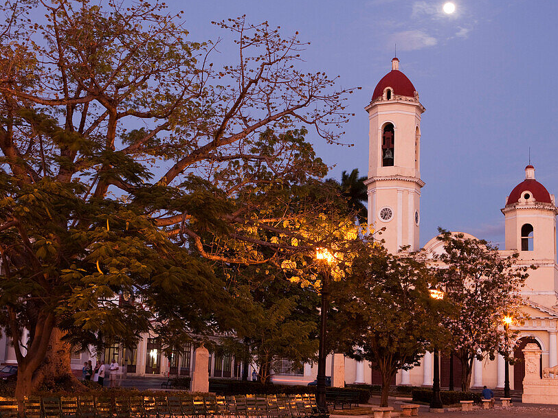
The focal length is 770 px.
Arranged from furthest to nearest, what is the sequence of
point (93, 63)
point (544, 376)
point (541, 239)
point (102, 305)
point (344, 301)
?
point (541, 239), point (544, 376), point (344, 301), point (93, 63), point (102, 305)

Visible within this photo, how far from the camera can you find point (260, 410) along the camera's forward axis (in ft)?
61.9

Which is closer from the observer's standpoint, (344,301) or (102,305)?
(102,305)

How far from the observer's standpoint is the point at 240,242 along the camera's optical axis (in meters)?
21.0

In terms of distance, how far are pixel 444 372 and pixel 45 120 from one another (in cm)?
5884

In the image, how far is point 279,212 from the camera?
72.9 ft

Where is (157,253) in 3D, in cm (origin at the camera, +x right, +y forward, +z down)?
(-244, 1528, 89)

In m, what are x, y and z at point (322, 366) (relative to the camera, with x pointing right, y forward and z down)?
(1.24, 21.93, 4.49)

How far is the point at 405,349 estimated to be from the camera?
3185 cm

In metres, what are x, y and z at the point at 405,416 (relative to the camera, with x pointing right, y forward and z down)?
(5.13, 31.30, 8.42)

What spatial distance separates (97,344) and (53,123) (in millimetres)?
7653

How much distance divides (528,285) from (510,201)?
26.4 ft

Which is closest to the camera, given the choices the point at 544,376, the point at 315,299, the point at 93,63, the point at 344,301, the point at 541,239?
the point at 93,63

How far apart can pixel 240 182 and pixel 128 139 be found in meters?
4.85

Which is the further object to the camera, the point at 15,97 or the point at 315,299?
the point at 315,299

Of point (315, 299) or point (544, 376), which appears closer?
point (315, 299)

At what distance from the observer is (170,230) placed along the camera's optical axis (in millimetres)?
20499

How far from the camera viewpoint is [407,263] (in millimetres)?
33664

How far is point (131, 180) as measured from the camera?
59.1 feet

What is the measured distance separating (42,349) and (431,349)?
19.5 m

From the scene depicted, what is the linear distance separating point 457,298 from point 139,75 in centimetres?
2648

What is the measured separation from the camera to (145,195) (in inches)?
686

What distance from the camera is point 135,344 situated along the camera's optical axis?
19655 millimetres
